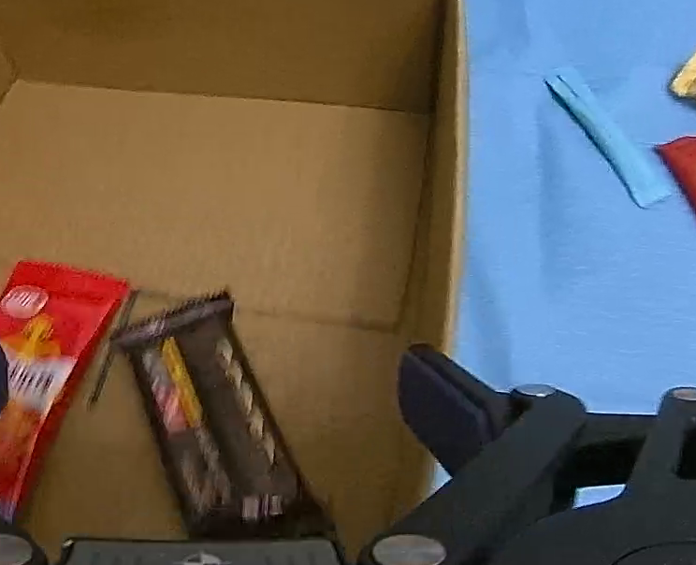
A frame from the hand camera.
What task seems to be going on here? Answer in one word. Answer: Packing
Is the camera closer to the surface at (693, 200) than to the dark brown snack bar @ (221, 439)? Return a boolean. Answer: false
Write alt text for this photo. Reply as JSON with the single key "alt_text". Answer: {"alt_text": "A black gripper over a cardboard box holding a red packet and a dark wrapped bar, with a light blue stick packet on the blue surface beside it."}
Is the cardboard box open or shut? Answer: Open
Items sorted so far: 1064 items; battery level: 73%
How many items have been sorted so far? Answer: So far, 1064 items have been sorted.
Give the depth of the open cardboard box @ (211, 8) relative to the camera. Answer: 331 millimetres
How far from the camera would you say the red snack packet @ (43, 364) is? Answer: 282 millimetres
